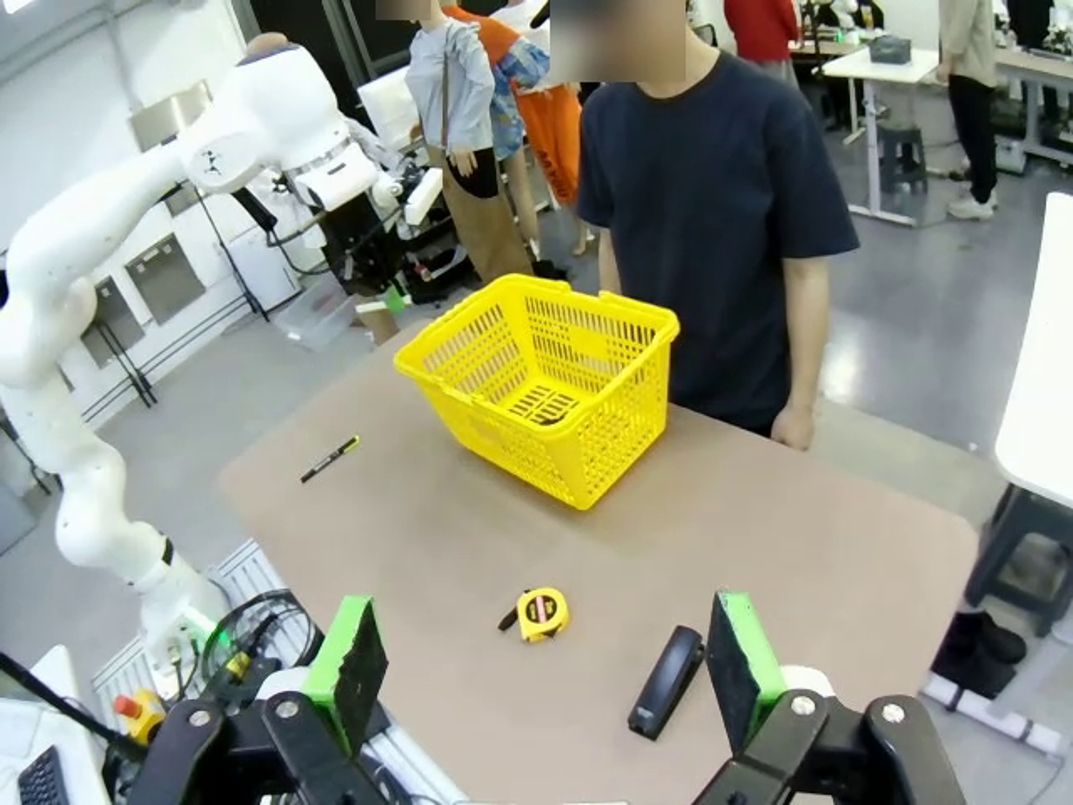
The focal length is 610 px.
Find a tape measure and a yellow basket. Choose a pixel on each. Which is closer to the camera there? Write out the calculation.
Tape measure: pixel (542, 612), depth ~ 68.3 cm
Yellow basket: pixel (545, 376), depth ~ 103.1 cm
Compare the depths: 68.3 < 103.1
Closer: tape measure
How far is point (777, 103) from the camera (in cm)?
69.2
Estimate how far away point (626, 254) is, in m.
0.97
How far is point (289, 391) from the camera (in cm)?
313.6
